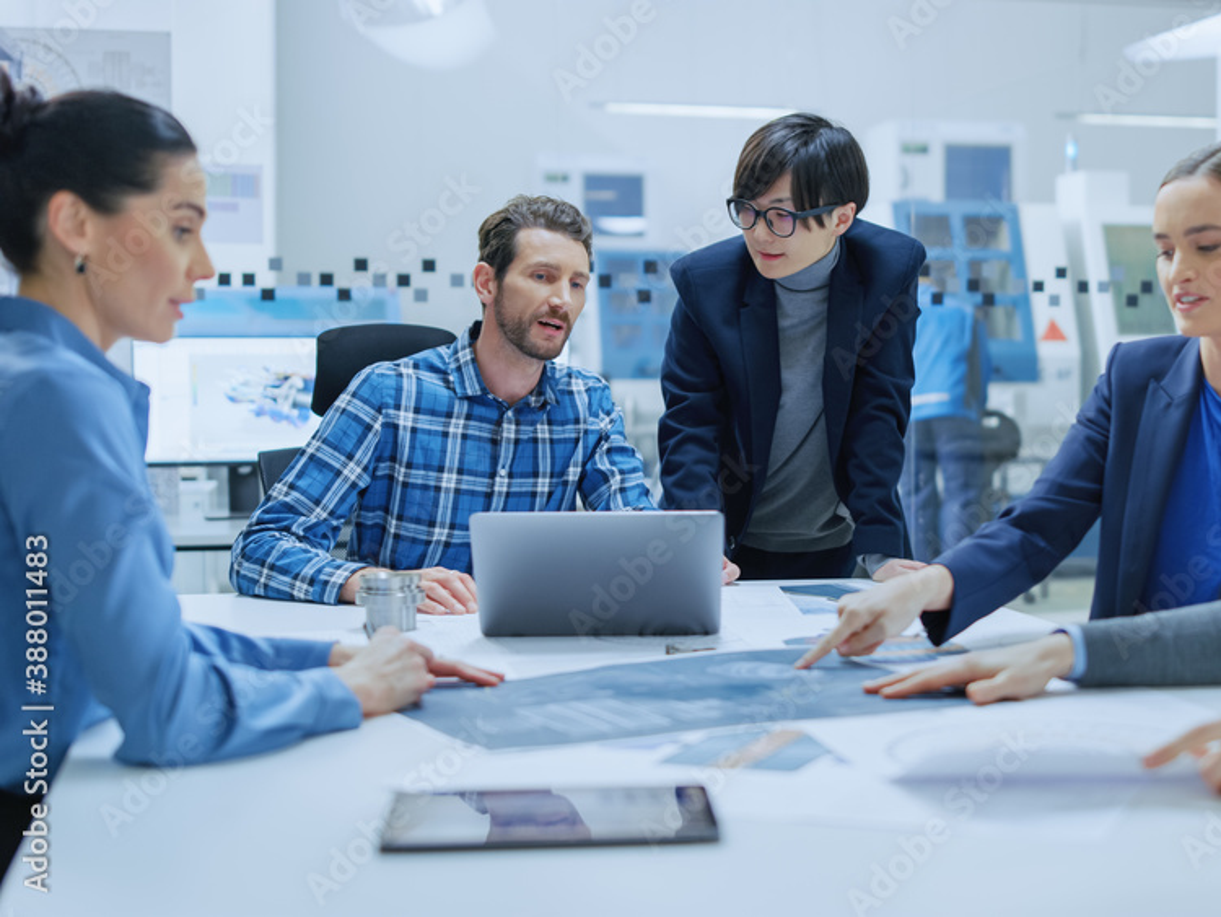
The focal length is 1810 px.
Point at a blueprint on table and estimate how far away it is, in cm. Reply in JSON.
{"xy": [658, 699], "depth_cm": 189.3}
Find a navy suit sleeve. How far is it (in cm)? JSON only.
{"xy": [881, 425], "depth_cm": 287.4}
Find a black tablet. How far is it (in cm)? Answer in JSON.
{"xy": [549, 816], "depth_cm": 157.5}
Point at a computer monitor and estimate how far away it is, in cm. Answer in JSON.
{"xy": [227, 396], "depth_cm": 410.2}
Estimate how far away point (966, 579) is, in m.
2.184
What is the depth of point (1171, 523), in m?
2.331
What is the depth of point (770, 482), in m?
2.966
